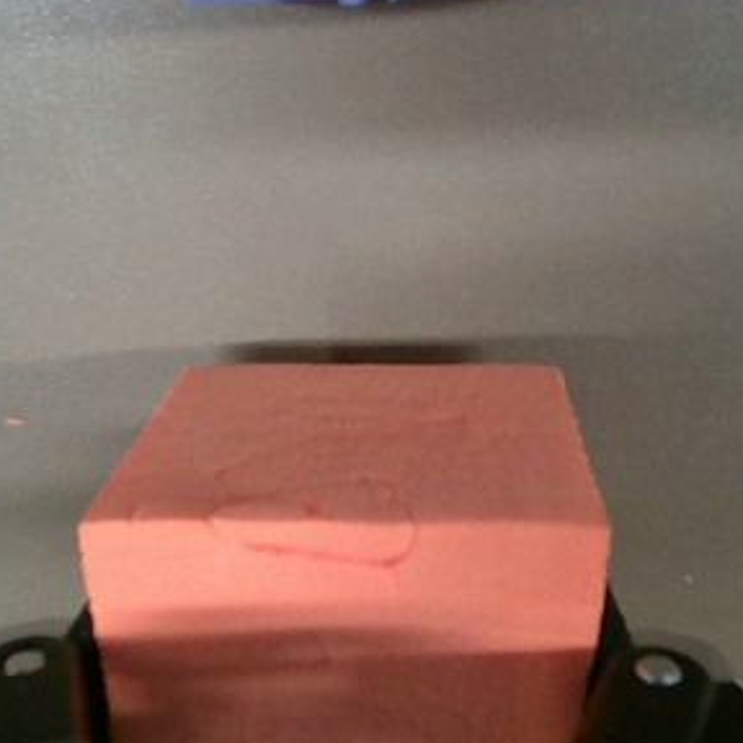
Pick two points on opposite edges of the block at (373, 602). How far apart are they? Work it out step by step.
True size ≈ 6.1 cm
Edge pixels: (91, 602), (602, 602)
Size in the image = 602 − 91 = 511 px
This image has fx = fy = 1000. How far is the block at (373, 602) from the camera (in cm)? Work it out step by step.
Distance from the camera = focal length × true size ÷ size in the image = 1000 × 6.1 ÷ 511 = 11.9 cm
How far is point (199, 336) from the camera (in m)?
0.184
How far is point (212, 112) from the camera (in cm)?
17.4
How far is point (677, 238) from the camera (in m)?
0.183
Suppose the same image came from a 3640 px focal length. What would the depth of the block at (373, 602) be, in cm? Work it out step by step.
Distance from the camera = focal length × true size ÷ size in the image = 3640 × 6.1 ÷ 511 = 43.5 cm
